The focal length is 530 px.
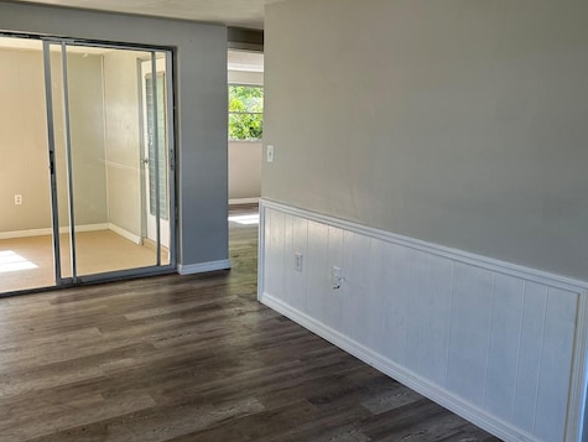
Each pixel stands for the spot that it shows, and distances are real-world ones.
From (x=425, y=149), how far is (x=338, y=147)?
0.73 m

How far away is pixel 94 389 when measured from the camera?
292 cm

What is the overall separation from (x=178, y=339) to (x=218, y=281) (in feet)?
4.45

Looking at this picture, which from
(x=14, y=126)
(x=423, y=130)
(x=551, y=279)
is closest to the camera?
(x=551, y=279)

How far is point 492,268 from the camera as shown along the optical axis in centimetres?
257

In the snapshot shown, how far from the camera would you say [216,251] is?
5277mm

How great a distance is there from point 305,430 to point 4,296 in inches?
120

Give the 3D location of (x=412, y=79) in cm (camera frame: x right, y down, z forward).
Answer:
(64, -76, 288)

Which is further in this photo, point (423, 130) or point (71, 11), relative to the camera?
point (71, 11)

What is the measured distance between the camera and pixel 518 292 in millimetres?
2475

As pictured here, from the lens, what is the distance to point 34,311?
13.3ft

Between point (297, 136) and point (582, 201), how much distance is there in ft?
6.72

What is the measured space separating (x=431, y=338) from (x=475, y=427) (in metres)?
0.48

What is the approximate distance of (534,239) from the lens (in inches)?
94.3

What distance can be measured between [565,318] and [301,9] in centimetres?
255

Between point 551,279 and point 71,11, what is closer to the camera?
point 551,279

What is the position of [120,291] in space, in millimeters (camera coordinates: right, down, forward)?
(-1510, 613, 4588)

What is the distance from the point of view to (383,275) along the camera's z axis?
3.20 meters

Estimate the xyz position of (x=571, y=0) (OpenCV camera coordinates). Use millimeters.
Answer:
(1105, -881, 2154)

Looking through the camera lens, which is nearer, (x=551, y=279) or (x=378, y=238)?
(x=551, y=279)

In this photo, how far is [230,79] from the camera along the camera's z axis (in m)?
9.26

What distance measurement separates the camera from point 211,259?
5257 mm

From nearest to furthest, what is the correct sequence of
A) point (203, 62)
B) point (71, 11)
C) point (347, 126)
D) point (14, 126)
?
point (347, 126)
point (71, 11)
point (203, 62)
point (14, 126)
